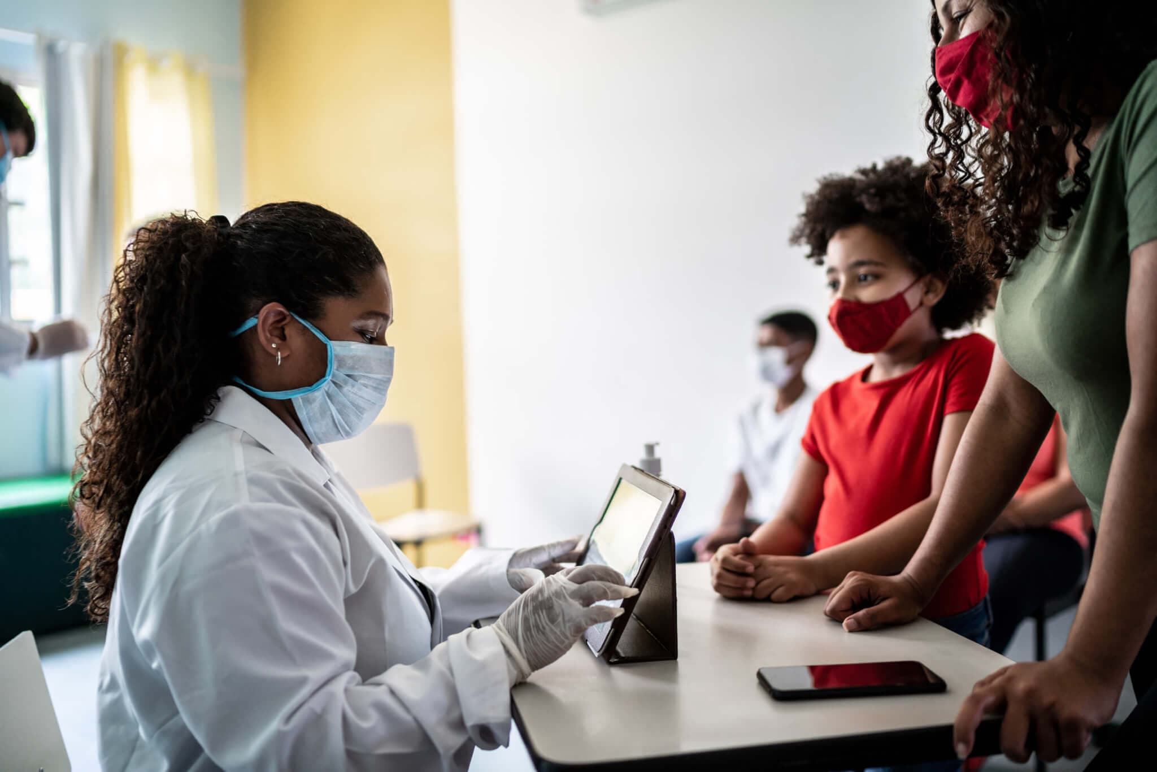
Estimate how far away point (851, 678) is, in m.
0.928
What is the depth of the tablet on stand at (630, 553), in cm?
110.0
